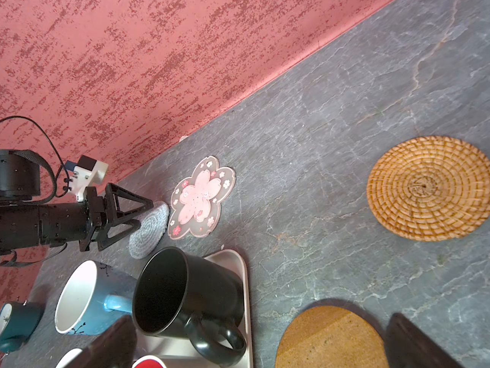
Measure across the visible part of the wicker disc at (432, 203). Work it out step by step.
Physical span: about 10.4 cm
Edge pixels: (432, 136), (432, 240)
Span in pixels = 240 - 136 = 104 px
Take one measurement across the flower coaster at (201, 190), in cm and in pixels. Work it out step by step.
Physical span: about 14.2 cm
Edge pixels: (182, 237), (216, 158)
Span in pixels = sqrt((216 - 182)^2 + (237 - 158)^2) = 86 px
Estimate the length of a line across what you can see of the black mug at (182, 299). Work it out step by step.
Physical span: about 12.0 cm
Edge pixels: (138, 281), (239, 323)
Span in pixels = sqrt((239 - 138)^2 + (323 - 281)^2) = 109 px
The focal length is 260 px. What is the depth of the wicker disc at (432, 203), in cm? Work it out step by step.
Distance from the camera = focal length * physical span / span in pixels = 260 * 10.4 / 104 = 26.0 cm
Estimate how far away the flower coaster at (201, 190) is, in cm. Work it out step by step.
Distance from the camera = focal length * physical span / span in pixels = 260 * 14.2 / 86 = 42.9 cm
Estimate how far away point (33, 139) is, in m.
0.591
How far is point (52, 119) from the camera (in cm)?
54.9
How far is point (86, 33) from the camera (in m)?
0.425
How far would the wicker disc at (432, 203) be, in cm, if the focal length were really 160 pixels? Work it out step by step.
Distance from the camera = focal length * physical span / span in pixels = 160 * 10.4 / 104 = 16.0 cm
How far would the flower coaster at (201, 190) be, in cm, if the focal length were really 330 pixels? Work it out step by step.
Distance from the camera = focal length * physical span / span in pixels = 330 * 14.2 / 86 = 54.5 cm
